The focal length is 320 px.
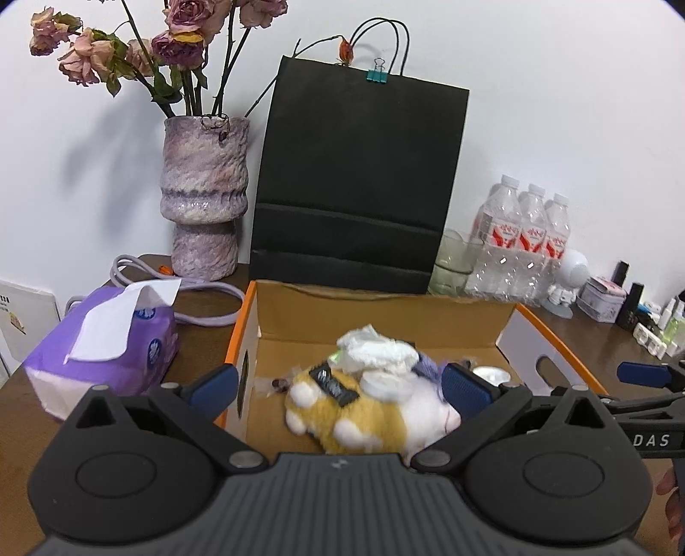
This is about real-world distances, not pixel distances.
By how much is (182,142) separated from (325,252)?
24.1cm

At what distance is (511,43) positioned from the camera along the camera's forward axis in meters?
0.37

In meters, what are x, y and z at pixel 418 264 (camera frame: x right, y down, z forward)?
(0.109, -0.032, 0.431)

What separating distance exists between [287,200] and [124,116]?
1.259 ft

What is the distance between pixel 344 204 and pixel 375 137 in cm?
9.6

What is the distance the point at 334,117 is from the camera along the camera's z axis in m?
0.36

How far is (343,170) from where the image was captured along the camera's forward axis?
15.08 inches

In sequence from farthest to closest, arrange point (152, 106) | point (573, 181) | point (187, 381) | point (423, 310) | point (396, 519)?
1. point (573, 181)
2. point (152, 106)
3. point (423, 310)
4. point (187, 381)
5. point (396, 519)

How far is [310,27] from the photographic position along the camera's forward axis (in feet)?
1.23

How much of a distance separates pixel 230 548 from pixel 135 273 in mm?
502

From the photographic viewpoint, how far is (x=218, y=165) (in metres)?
0.37

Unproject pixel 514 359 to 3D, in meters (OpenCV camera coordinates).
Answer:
(0.218, 0.089, 0.350)

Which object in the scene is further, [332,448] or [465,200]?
[465,200]

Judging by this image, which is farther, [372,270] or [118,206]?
[118,206]

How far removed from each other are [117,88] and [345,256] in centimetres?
38.0

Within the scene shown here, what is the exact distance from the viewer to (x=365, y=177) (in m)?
0.39

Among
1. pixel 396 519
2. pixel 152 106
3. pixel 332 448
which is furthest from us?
pixel 152 106

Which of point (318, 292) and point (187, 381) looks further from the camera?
point (318, 292)

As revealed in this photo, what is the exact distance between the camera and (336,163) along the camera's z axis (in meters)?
0.38

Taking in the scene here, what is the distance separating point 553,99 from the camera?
414 millimetres

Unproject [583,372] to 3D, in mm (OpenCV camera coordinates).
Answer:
(243, 85, 242)

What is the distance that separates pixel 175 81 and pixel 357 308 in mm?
368

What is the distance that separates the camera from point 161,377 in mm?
252
